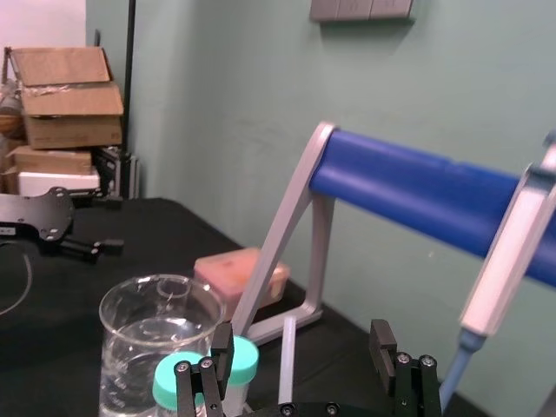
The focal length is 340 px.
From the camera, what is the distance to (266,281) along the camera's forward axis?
1.267ft

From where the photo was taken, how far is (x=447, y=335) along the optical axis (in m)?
0.682

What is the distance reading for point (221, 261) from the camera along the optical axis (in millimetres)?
499

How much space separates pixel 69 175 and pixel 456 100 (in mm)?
1720

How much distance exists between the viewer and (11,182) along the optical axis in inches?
62.61

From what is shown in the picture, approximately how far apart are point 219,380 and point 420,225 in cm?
21.9

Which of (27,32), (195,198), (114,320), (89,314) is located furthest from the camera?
(27,32)

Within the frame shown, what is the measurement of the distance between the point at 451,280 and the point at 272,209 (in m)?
0.536

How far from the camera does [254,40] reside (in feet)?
3.425

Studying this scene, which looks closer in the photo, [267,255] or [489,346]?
[267,255]

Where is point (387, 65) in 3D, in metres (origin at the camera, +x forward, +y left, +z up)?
(0.735, -0.230, 0.321)

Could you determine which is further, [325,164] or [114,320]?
[325,164]

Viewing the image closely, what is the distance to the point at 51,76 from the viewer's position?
157.0 centimetres

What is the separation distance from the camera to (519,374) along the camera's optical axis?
596mm

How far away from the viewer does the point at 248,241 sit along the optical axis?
3.736 feet

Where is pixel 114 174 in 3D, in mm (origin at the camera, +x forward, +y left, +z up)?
(1660, 815, 195)

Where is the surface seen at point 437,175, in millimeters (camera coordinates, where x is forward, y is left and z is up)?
(292, -134, 33)

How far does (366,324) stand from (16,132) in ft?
6.687

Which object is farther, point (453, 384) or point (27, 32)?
point (27, 32)

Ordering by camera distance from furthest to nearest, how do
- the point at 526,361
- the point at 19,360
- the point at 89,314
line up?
the point at 526,361 > the point at 89,314 > the point at 19,360

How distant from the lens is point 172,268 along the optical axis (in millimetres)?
553

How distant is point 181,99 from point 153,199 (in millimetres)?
713

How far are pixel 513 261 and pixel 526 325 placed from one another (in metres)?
0.478
